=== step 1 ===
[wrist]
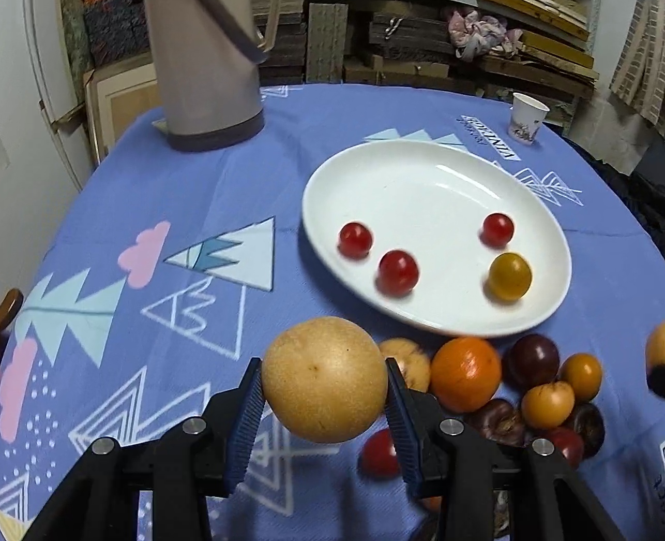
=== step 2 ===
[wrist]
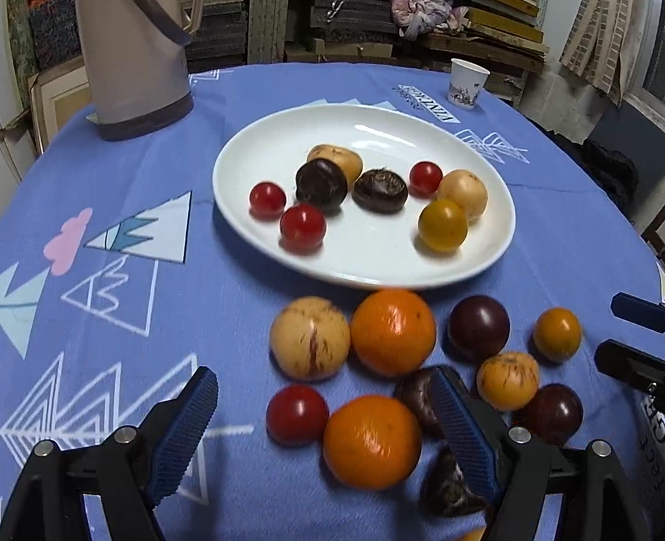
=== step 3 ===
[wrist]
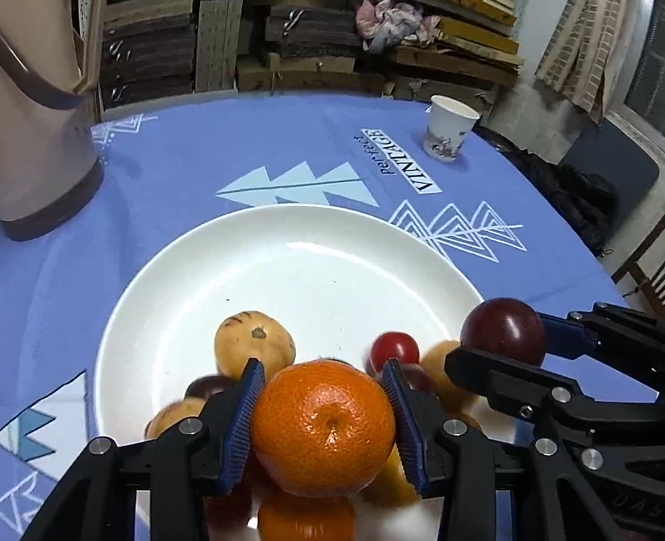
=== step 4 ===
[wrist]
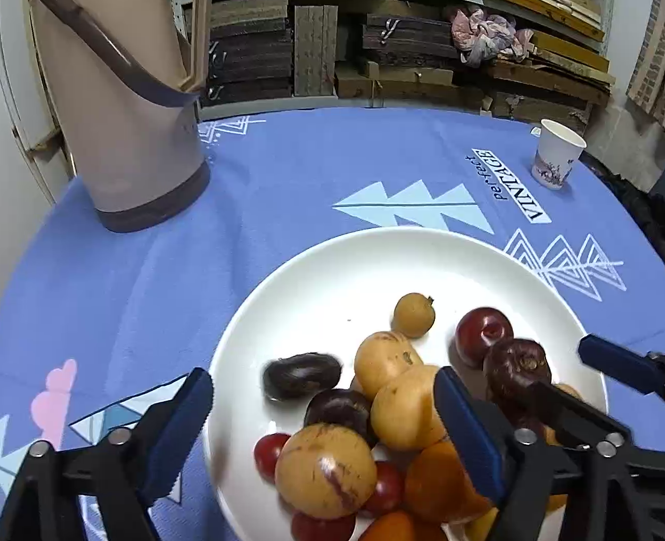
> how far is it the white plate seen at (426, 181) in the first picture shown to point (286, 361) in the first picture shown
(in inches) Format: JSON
{"result_in": 12}
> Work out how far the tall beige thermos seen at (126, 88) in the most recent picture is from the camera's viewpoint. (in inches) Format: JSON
{"result_in": 8}
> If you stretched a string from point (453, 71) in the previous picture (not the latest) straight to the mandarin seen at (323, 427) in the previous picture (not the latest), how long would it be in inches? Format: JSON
{"result_in": 59}
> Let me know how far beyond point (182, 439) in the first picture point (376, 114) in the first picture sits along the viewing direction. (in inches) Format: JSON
{"result_in": 17}
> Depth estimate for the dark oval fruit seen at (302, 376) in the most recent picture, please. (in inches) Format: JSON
{"result_in": 6}
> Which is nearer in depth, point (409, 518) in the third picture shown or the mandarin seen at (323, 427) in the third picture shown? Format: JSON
{"result": "mandarin seen at (323, 427) in the third picture shown"}
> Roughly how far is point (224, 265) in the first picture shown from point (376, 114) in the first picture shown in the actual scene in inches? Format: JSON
{"result_in": 15}
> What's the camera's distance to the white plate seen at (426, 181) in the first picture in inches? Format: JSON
{"result_in": 14}
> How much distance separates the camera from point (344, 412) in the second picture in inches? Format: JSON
{"result_in": 5}
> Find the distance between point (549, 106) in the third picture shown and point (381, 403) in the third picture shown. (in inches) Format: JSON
{"result_in": 67}
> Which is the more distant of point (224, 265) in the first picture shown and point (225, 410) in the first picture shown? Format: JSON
{"result": "point (224, 265) in the first picture shown"}
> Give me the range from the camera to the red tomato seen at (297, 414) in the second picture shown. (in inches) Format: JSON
{"result_in": 5}
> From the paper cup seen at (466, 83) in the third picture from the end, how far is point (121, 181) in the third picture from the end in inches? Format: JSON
{"result_in": 22}
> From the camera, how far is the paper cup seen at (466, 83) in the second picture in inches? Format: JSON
{"result_in": 18}
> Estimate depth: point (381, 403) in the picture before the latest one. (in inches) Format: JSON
{"result_in": 4}
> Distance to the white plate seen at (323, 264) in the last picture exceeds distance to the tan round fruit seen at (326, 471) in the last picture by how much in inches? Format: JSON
{"result_in": 5}
